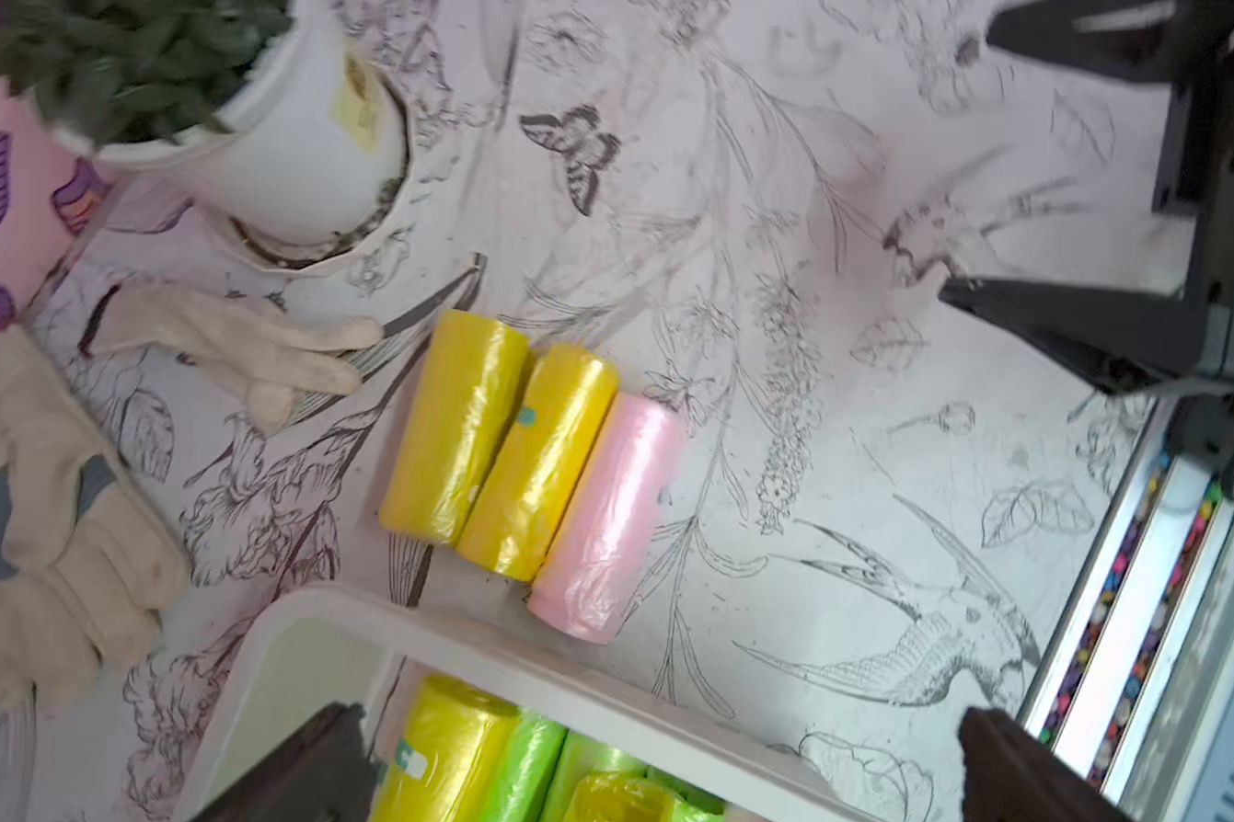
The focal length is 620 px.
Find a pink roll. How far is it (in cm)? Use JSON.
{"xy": [582, 590], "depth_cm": 34.4}
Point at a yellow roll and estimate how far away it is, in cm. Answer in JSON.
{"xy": [521, 506], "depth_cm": 35.5}
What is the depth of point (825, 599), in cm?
37.7
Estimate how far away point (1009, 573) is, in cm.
37.3
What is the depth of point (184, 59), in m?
0.276
